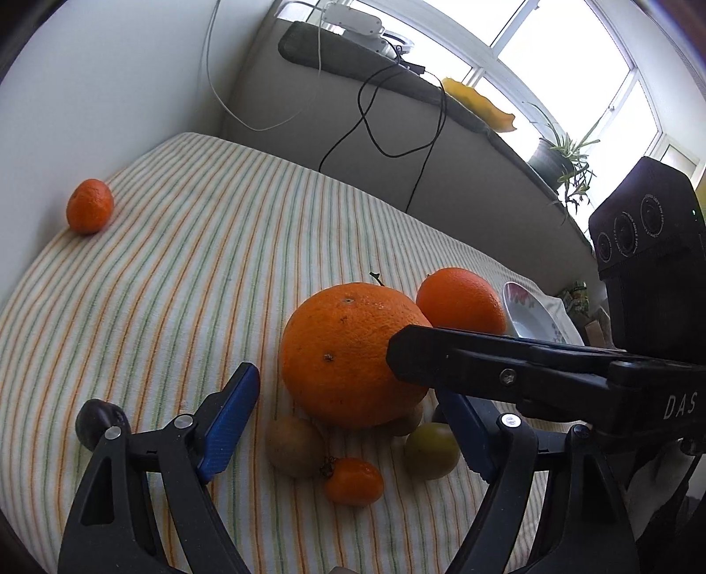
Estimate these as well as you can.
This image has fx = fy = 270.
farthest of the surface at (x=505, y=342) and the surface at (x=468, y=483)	the surface at (x=468, y=483)
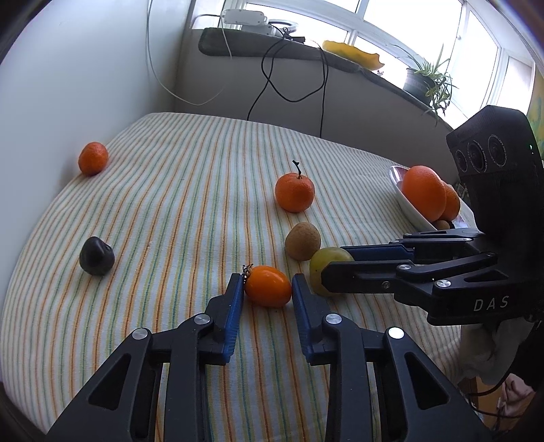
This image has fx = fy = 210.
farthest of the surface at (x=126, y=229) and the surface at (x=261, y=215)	the surface at (x=261, y=215)
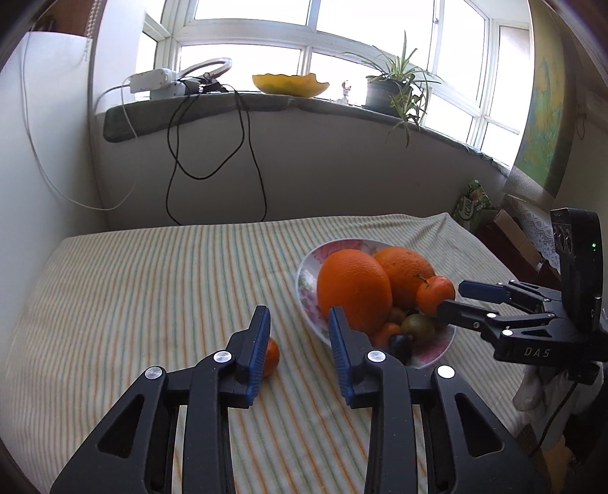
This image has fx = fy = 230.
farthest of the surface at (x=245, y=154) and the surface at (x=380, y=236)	the surface at (x=245, y=154)
